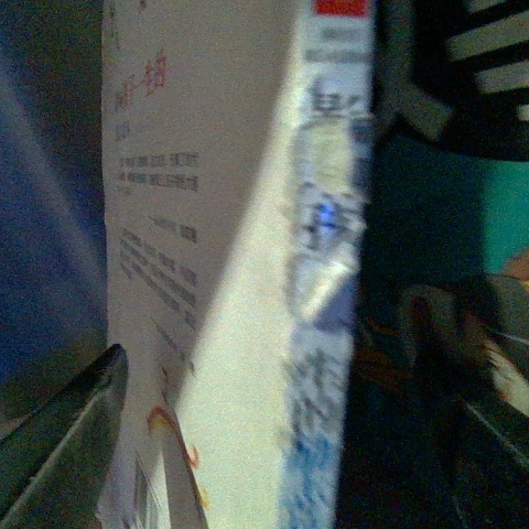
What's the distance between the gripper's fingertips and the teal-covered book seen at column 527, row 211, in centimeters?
about 5.9 cm
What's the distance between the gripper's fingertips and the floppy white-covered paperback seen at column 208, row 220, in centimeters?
about 4.2 cm
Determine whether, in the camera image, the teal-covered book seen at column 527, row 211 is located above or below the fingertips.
above
